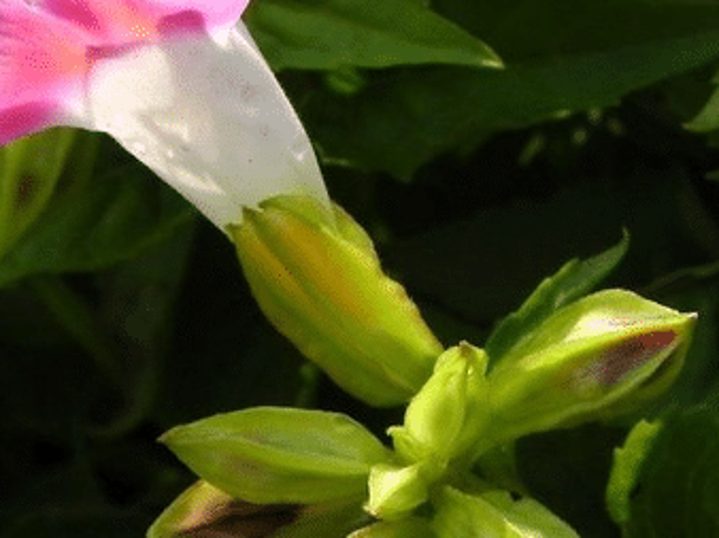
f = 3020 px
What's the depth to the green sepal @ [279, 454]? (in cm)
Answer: 19.3 centimetres
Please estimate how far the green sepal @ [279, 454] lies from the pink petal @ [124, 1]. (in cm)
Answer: 3.1 centimetres
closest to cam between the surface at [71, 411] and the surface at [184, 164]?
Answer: the surface at [184, 164]
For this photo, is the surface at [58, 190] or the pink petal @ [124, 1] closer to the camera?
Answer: the pink petal @ [124, 1]
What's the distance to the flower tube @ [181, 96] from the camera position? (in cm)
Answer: 19.7 centimetres
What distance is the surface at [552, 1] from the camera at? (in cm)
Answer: 22.7 centimetres
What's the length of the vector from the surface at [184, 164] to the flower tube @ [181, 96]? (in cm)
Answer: 0.5 centimetres
